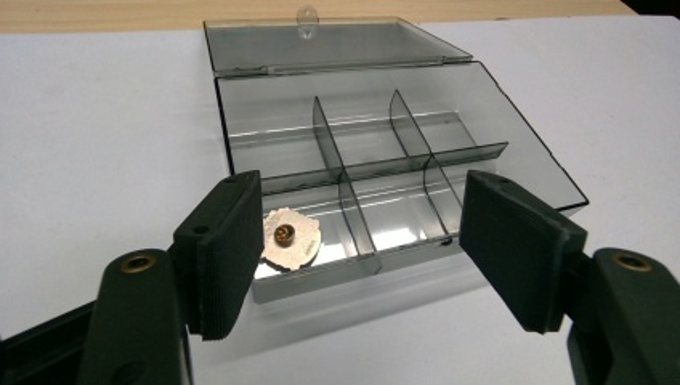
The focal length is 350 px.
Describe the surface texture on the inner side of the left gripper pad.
The pad has fine parallel ridges along its surface.
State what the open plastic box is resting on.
A white surface
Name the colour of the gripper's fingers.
Black
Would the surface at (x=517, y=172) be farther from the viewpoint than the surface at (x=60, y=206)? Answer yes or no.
yes
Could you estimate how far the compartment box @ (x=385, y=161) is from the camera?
roughly 20.7 cm
